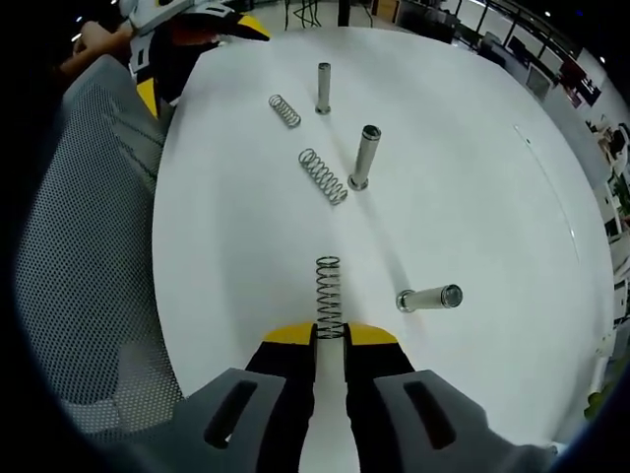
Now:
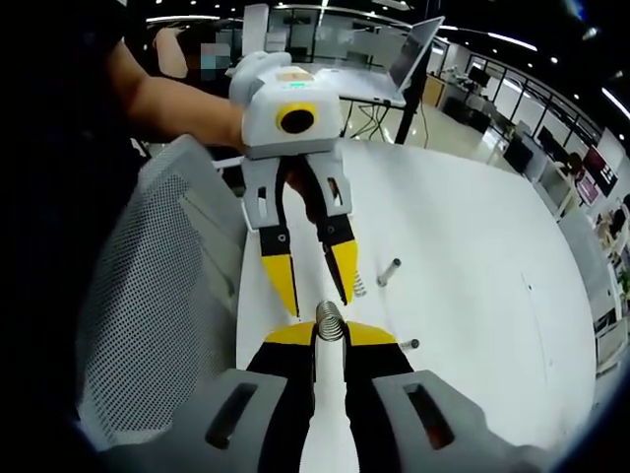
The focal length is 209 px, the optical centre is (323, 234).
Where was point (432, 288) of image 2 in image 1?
[396, 116]
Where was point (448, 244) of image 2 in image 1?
[407, 85]
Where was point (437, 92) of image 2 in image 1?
[392, 8]
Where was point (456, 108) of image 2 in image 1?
[415, 22]
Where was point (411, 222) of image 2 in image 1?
[356, 70]
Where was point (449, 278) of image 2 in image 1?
[417, 109]
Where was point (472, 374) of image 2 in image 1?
[492, 225]
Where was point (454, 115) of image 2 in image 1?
[414, 29]
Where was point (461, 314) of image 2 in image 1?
[447, 145]
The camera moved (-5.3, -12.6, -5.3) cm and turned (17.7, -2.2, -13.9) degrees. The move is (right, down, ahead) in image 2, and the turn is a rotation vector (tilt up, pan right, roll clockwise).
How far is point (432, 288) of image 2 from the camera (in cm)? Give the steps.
Same point in image 1: (396, 116)
Lens distortion: too large to triangulate
Depth ~ 28.0 cm
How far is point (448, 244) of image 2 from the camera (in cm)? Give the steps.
Same point in image 1: (407, 85)
Lens distortion: too large to triangulate
Depth ~ 33.7 cm
